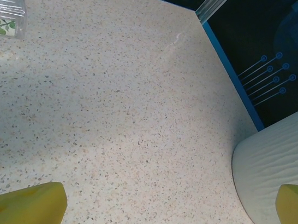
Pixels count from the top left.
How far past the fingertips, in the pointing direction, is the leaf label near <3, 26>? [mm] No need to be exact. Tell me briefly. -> Around 211 millimeters forward.
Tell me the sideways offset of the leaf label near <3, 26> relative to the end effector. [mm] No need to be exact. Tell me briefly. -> Best guess: 209 millimeters left.
